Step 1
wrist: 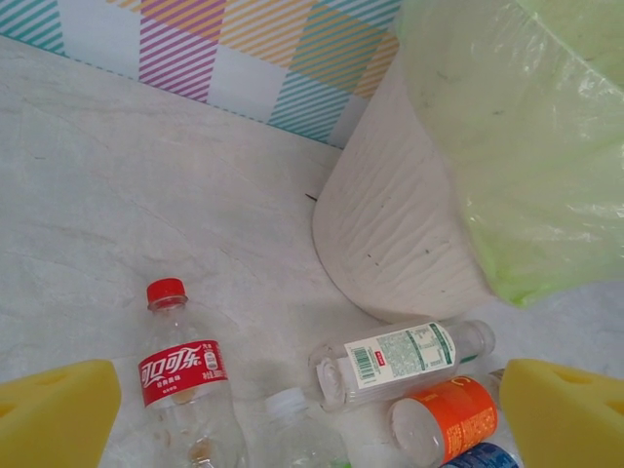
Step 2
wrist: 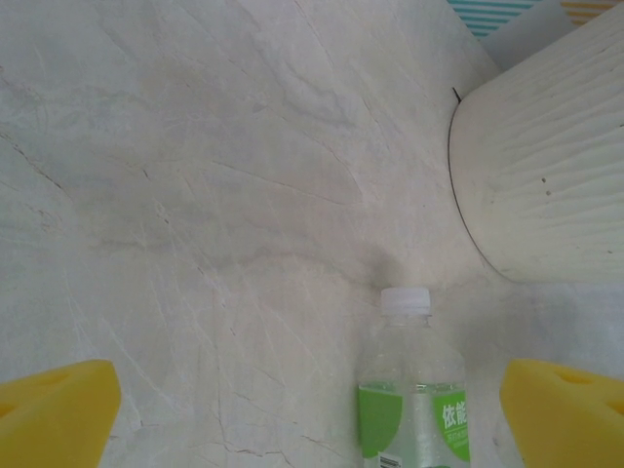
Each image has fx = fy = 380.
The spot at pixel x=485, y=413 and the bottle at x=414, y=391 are 161 mm apart.
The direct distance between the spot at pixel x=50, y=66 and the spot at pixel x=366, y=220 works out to 213 mm.
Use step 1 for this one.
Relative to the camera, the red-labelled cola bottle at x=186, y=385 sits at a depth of 264 mm.
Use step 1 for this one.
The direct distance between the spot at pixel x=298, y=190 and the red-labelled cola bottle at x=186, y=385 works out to 277 mm.
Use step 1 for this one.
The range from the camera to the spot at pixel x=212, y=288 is 372 mm.
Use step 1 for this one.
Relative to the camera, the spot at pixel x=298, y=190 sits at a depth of 478 mm.
